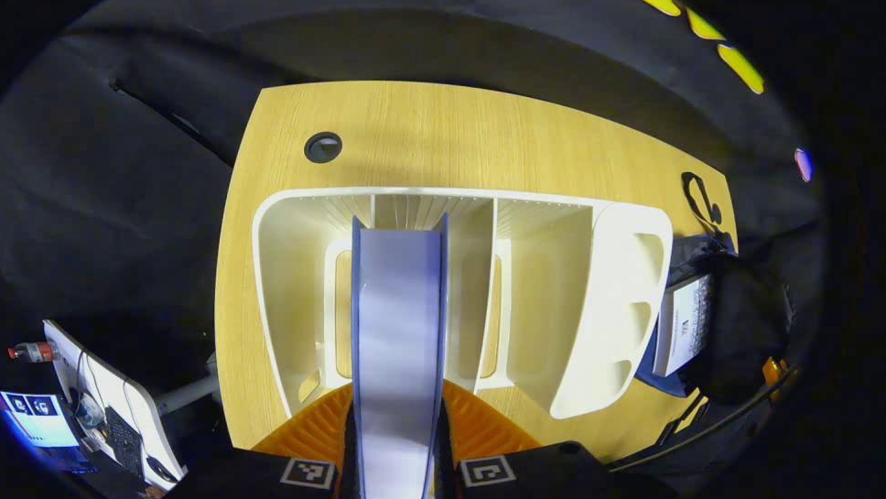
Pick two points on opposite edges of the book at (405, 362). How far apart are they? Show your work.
Actual span ≈ 3.9 cm
Edge pixels: (352, 362), (443, 362)
Apparent span = 443 - 352 = 91 px
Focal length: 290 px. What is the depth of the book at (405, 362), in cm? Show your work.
Distance from the camera = focal length · actual span / apparent span = 290 · 3.9 / 91 = 12.4 cm
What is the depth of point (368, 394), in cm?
11.4
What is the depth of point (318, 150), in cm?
35.8
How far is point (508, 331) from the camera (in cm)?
36.3
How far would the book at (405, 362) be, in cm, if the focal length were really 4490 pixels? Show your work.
Distance from the camera = focal length · actual span / apparent span = 4490 · 3.9 / 91 = 192.4 cm
